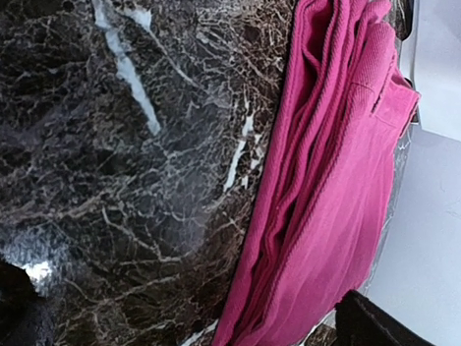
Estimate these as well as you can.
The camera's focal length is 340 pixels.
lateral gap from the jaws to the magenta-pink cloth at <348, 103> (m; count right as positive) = 0.08
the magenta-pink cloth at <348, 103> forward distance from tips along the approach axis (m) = 0.09
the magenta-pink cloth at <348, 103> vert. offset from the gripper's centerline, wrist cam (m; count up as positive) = 0.04
